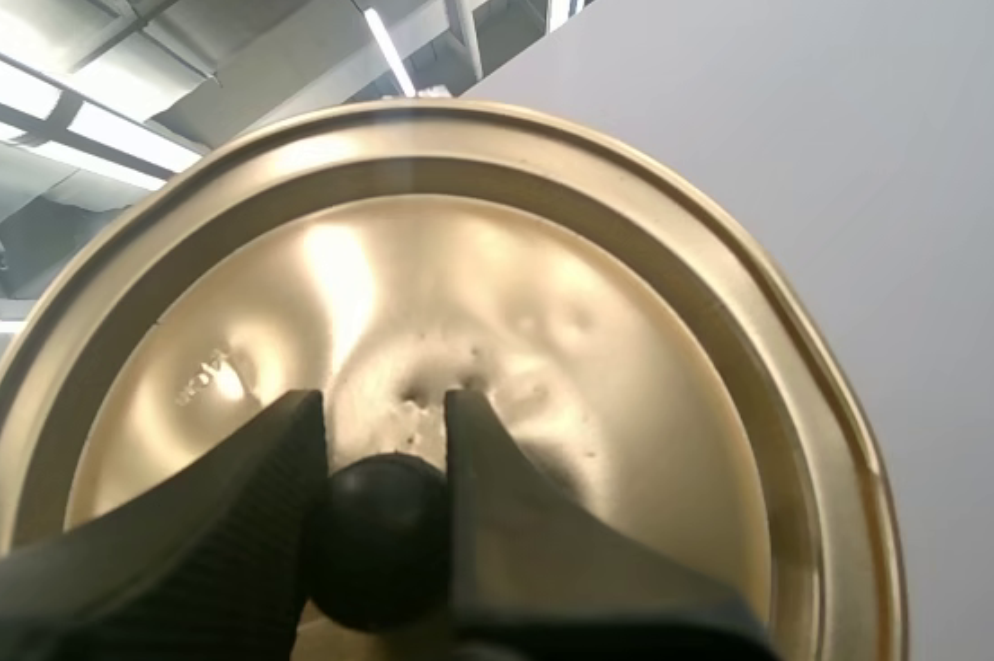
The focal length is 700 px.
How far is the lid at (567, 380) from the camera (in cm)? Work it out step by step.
Real size ≈ 15.2 cm
Edge pixels: (33, 316), (860, 416)
Size in the image = √((860 − 33)² + (416 − 316)²) = 833 px
Depth = focal length × real size / size in the image = 700 × 15.2 / 833 = 12.8 cm
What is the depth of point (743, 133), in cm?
43.9
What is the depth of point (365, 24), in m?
2.536
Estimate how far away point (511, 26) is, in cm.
346.2
